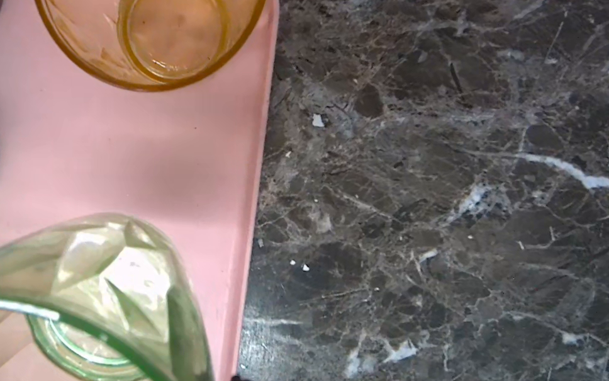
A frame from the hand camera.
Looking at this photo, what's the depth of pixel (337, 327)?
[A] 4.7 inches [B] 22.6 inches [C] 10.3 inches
C
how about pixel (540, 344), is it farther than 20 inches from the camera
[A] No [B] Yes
A
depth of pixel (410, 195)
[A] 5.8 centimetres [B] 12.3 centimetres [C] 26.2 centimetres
C
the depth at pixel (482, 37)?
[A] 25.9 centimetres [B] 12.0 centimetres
A
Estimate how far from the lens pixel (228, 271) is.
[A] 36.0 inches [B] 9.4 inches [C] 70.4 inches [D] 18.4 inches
B
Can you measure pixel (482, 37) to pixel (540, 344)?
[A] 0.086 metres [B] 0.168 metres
B
